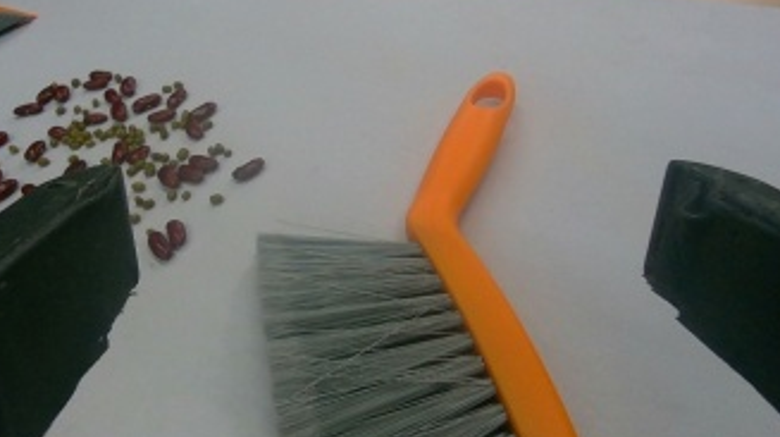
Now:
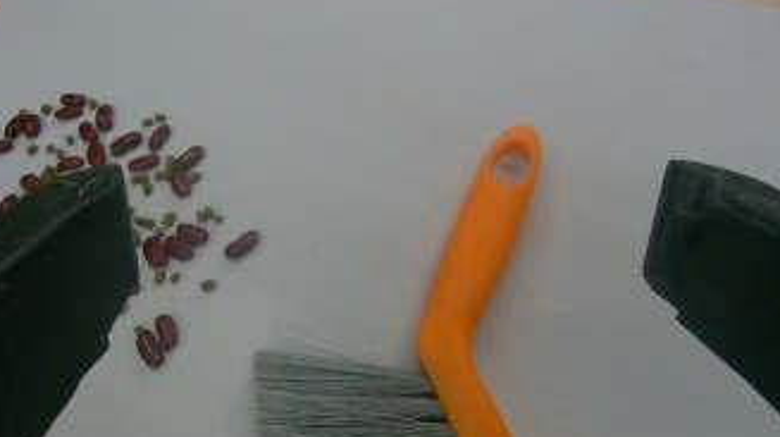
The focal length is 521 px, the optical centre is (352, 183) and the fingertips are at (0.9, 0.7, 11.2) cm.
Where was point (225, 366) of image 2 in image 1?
[230, 259]
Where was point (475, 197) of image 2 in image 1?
[458, 117]
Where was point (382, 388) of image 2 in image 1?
[377, 255]
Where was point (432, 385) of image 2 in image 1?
[423, 247]
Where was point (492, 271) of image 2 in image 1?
[475, 168]
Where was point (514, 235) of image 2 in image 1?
[493, 145]
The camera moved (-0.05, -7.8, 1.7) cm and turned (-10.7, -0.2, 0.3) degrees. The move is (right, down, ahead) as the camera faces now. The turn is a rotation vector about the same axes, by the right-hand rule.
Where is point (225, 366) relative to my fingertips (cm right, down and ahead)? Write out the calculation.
In image 1: (230, 259)
Lens distortion: small
Without the rotation = (230, 259) rotated by (10.7, 0.2, -0.3) degrees = (233, 162)
Shift in y = 162 - 366 = -204 px
Pixels from centre = 162 - 183 = -21 px
Depth = (focal length * move down - pixels from centre * move ahead) / shift = (521 * (-7.8) - (-21) * 1.7) / (-204) = (-4063.8 - (-35.7)) / (-204) = -4028.1 / (-204) = 19.7 cm
Right of the camera = (x - centre x) * depth / focal length = (225 - 352) * 19.7 / 521 = -4.8 cm
Down from the camera = (y - centre y) * depth / focal length = (366 - 183) * 19.7 / 521 = 6.9 cm
Offset = (right, down, depth) - fingertips = (-4.8, 6.9, 19.7) - (0.9, 0.7, 11.2) = (-5.7, 6.2, 8.5) cm
Between the fingers? no
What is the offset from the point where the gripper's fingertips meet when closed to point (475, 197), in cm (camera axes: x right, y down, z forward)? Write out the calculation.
In image 1: (458, 117)
Lens distortion: small
Without the rotation = (458, 117) rotated by (10.7, 0.2, -0.3) degrees = (464, 14)
Shift in y = 14 - 197 = -183 px
Pixels from centre = 14 - 183 = -169 px
Depth = (focal length * move down - pixels from centre * move ahead) / shift = (521 * (-7.8) - (-169) * 1.7) / (-183) = (-4063.8 - (-287.3)) / (-183) = -3776.5 / (-183) = 20.6 cm
Right of the camera = (x - centre x) * depth / focal length = (475 - 352) * 20.6 / 521 = 4.9 cm
Down from the camera = (y - centre y) * depth / focal length = (197 - 183) * 20.6 / 521 = 0.6 cm
Offset = (right, down, depth) - fingertips = (4.9, 0.6, 20.6) - (0.9, 0.7, 11.2) = (4.0, -0.1, 9.4) cm
Between the fingers? no
